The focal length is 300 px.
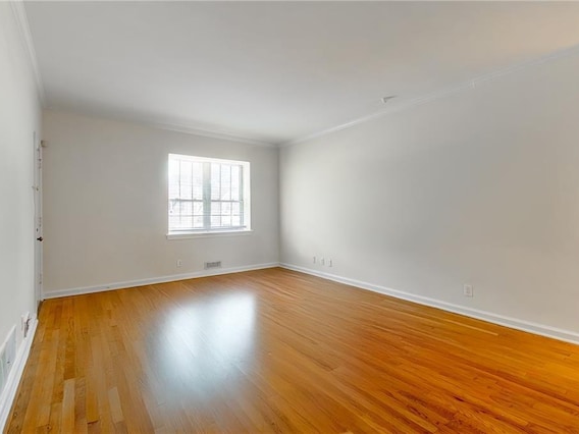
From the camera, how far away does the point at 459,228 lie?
3422 mm

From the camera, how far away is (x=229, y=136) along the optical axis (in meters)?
5.73

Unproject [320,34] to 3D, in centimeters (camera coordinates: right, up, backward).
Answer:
(26, 149, -244)

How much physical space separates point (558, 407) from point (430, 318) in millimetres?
1515

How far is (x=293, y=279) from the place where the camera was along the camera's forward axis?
5.25m

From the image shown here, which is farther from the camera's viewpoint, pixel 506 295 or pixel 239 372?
pixel 506 295

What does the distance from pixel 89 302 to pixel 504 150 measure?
5.31 meters

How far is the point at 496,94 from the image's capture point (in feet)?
10.1

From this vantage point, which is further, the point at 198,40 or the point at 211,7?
the point at 198,40

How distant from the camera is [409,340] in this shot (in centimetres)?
274

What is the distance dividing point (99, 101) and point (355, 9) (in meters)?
3.46

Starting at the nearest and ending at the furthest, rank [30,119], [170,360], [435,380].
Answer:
[435,380] → [170,360] → [30,119]

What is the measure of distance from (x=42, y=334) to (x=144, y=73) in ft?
9.20

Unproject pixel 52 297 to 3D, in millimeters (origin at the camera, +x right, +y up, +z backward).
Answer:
(-3271, -1121, -4220)

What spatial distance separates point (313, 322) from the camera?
128 inches

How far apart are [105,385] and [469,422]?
2320mm

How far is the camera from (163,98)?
12.6 ft

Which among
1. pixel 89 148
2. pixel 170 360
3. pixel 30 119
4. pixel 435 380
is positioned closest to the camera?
pixel 435 380

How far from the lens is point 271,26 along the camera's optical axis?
2.35m

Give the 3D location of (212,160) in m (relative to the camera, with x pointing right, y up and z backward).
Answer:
(-1.46, 1.08, -5.74)

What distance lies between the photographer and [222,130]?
5.44m

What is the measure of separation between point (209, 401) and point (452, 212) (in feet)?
10.3
